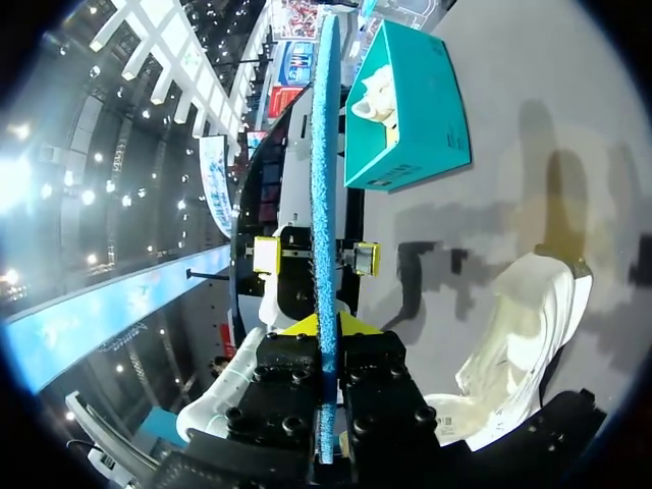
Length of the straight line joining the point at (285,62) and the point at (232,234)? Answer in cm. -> 629 cm.
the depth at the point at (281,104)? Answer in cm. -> 555 cm.
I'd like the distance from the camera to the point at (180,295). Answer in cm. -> 536 cm.
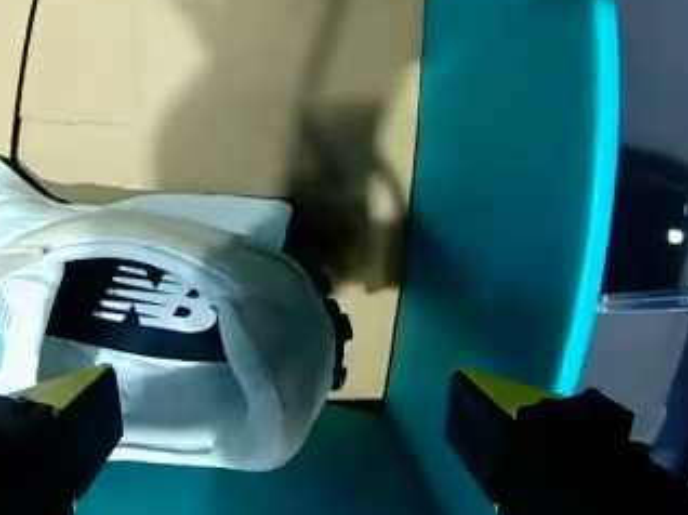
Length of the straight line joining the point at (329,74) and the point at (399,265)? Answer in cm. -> 10 cm.
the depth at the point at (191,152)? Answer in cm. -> 21 cm.
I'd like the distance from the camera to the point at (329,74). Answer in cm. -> 21 cm.
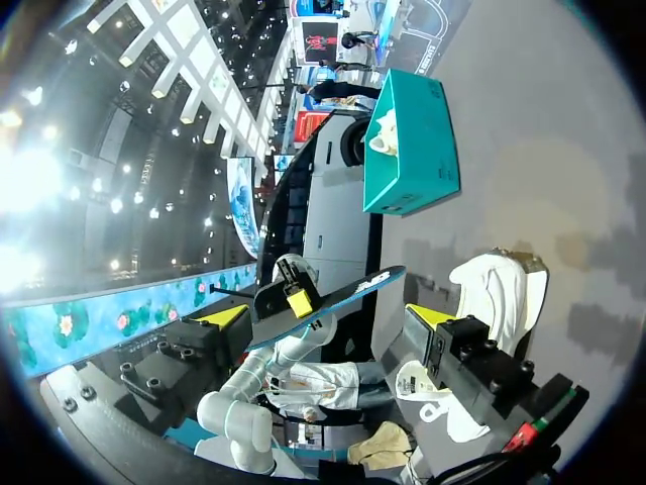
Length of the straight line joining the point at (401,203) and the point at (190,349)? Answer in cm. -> 55 cm.
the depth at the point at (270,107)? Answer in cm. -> 670 cm.
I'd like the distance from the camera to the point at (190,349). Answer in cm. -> 6 cm.
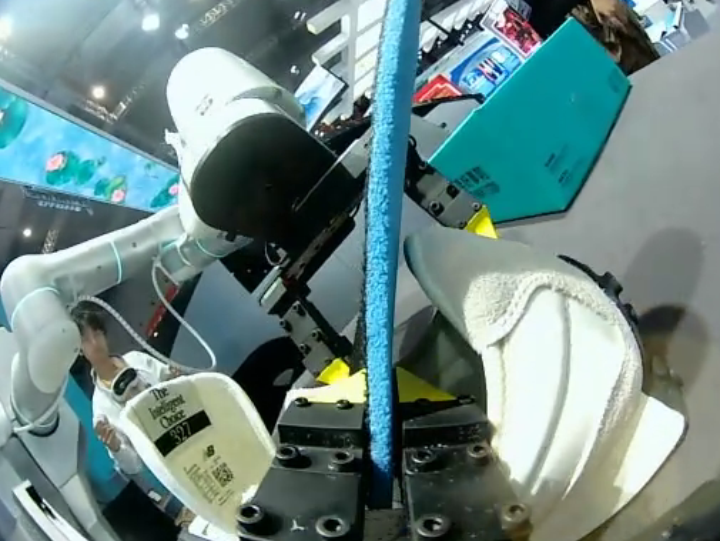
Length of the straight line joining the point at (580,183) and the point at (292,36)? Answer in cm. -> 698 cm.
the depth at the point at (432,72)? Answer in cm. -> 586 cm.
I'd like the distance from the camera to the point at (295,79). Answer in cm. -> 592 cm.
